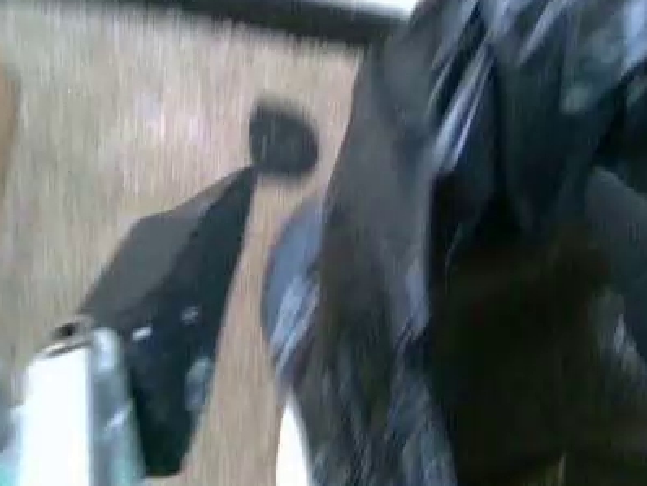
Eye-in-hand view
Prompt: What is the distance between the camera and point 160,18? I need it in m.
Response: 0.463 metres, roughly.

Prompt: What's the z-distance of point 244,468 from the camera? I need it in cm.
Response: The depth is 38.5 centimetres.

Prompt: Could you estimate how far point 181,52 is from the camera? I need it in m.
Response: About 0.461 metres.

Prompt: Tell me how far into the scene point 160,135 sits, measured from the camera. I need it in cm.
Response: Roughly 43.6 centimetres.

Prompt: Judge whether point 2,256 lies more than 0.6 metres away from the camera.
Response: No

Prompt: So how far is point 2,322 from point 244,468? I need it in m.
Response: About 0.176 metres apart.

